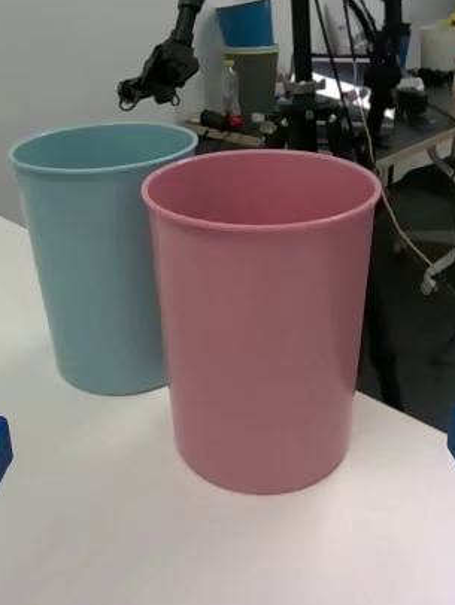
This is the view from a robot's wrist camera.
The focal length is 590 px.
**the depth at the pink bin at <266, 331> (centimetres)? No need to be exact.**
37 cm.

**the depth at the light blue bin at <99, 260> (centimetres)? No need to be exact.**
48 cm.

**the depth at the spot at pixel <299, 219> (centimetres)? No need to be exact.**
48 cm.

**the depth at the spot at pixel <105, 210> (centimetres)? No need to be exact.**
46 cm.

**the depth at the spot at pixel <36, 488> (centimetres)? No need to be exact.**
46 cm.

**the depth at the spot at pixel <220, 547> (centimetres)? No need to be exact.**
41 cm.

